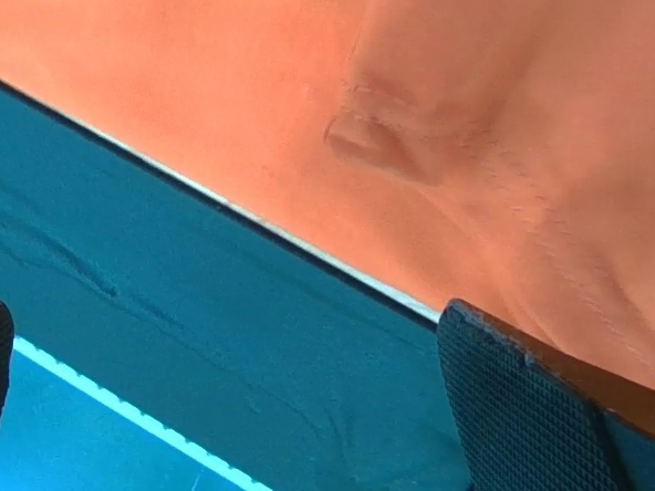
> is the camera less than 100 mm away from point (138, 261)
no
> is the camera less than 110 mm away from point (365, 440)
no
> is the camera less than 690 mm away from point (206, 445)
yes
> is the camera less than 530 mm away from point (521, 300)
yes
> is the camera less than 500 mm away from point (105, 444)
yes
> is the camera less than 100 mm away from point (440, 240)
no
